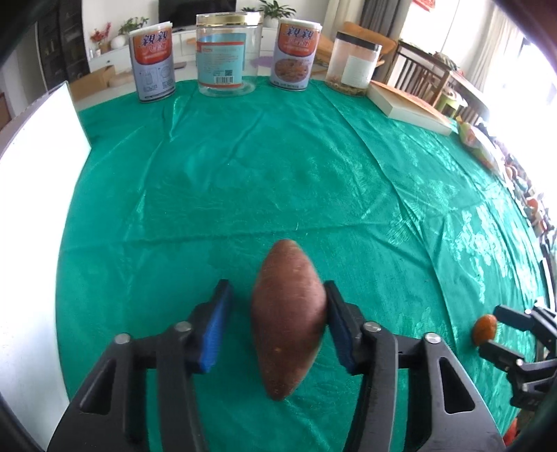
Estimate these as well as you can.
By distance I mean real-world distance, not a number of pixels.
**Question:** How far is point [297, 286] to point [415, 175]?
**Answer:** about 220 millimetres

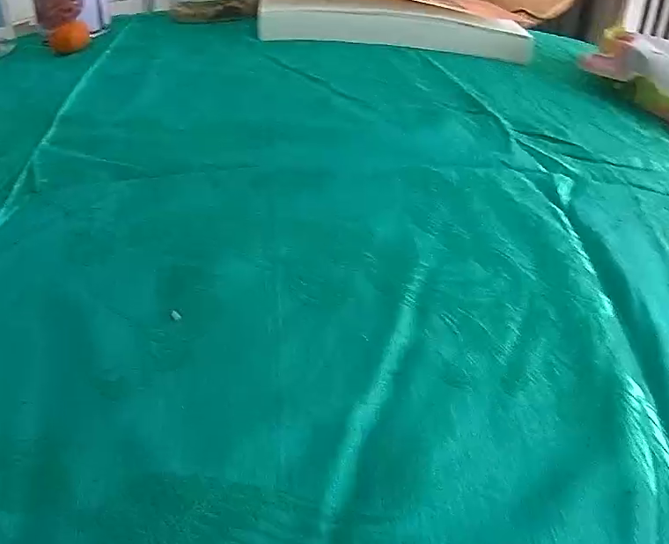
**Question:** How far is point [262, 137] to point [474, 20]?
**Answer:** about 233 millimetres

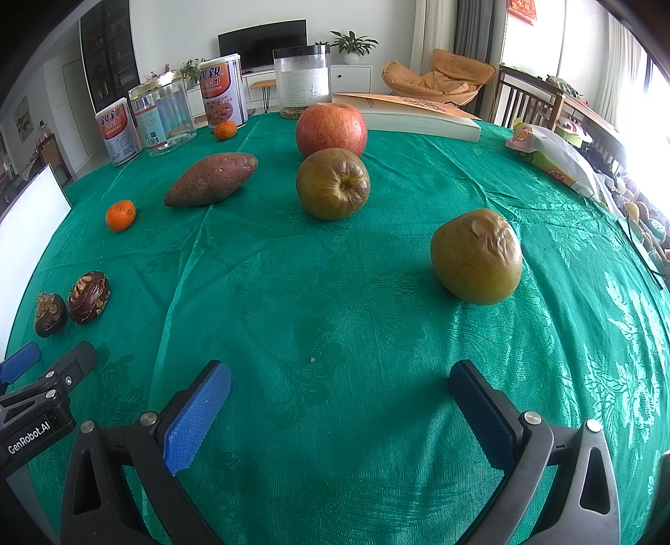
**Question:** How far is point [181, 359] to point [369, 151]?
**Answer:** about 245 millimetres

